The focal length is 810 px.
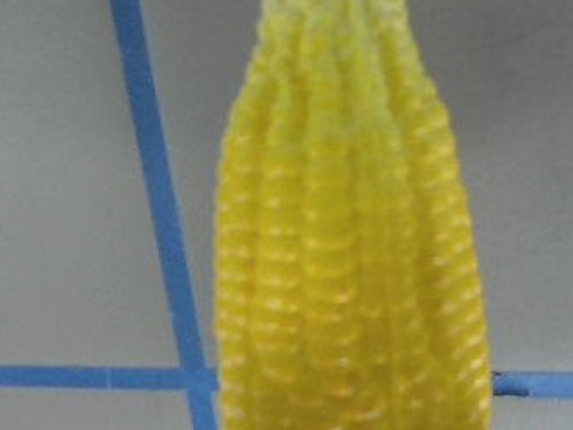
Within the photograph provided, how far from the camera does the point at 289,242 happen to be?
0.381ft

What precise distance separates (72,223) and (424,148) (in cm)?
18.4

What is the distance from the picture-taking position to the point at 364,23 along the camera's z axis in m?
0.115

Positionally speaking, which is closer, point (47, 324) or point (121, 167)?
point (121, 167)

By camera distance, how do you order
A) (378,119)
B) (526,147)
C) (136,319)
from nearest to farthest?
(378,119)
(526,147)
(136,319)

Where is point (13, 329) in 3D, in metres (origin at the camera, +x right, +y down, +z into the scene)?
(-0.100, 0.042, 0.298)

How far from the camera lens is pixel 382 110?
0.115 metres

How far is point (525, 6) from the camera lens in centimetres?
22.1

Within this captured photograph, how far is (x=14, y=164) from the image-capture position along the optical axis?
271mm

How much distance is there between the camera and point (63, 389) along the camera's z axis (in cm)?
30.4

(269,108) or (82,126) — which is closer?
(269,108)

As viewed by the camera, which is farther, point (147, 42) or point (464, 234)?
point (147, 42)

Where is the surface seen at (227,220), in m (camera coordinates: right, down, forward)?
(-0.009, 0.001, 0.121)

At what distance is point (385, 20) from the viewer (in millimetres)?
117

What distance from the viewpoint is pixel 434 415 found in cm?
11.9

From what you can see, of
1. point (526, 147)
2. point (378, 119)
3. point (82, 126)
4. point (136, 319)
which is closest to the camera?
point (378, 119)

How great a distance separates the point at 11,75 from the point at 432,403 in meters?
0.192

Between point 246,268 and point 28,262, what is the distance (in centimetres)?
18.6

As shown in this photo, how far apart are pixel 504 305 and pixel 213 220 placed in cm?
9.7

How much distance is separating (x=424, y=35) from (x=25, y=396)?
0.657ft

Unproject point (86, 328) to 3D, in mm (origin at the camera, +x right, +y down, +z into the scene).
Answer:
(-72, 41, 291)

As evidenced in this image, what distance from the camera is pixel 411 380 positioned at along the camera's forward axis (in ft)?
0.385
